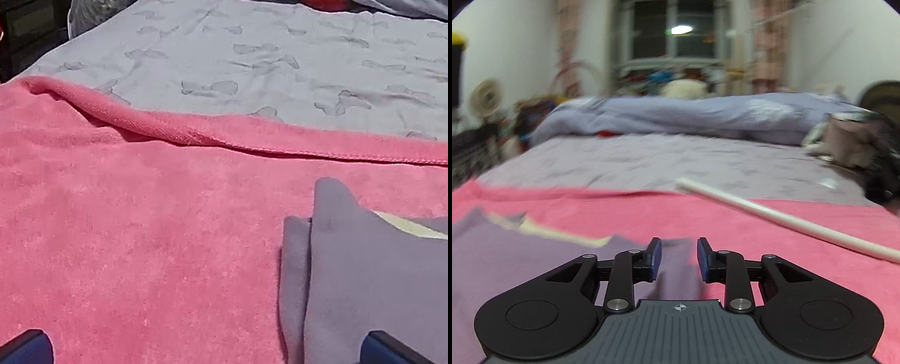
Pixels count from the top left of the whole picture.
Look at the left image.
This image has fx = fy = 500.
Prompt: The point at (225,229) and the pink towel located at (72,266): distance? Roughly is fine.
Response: ~8 cm.

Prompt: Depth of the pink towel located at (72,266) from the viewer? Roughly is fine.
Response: ~22 cm.

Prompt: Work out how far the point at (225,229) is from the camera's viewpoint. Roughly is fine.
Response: ~25 cm.

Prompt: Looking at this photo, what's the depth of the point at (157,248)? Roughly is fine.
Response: ~24 cm.

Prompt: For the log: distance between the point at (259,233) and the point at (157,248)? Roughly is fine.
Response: ~5 cm.

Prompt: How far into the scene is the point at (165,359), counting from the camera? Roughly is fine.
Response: ~18 cm.

